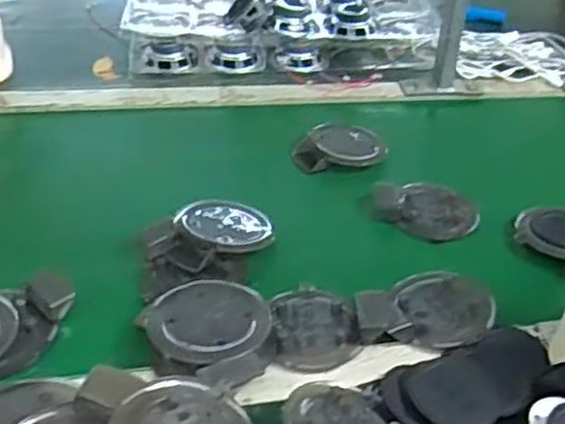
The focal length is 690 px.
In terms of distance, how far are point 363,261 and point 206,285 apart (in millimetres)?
149

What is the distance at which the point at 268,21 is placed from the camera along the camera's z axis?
35.66 inches

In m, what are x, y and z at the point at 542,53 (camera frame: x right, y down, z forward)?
(0.381, -0.231, 0.967)

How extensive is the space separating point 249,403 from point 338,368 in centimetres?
6.9

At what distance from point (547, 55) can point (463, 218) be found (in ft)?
1.407

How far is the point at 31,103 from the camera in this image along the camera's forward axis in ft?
2.626

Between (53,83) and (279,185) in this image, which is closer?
(279,185)

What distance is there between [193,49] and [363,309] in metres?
0.499

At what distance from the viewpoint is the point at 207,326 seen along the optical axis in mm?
518

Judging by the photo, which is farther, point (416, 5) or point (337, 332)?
point (416, 5)

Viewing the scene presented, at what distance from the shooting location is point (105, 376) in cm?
43.8

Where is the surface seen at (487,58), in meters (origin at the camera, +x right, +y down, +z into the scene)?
(0.295, -0.219, 0.952)

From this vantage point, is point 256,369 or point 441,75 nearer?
point 256,369

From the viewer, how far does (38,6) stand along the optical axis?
1034 millimetres

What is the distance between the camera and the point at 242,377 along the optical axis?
0.471 meters

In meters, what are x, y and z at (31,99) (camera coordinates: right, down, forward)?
(-0.286, -0.130, 0.806)

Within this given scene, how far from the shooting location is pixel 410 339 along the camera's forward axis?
525mm

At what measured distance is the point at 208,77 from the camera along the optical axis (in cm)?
90.0

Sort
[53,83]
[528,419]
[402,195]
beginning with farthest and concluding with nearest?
1. [53,83]
2. [402,195]
3. [528,419]

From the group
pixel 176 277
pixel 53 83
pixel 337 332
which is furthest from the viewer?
pixel 53 83

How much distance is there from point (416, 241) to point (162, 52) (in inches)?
17.14

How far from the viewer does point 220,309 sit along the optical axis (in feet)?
1.746

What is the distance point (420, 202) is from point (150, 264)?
10.54 inches
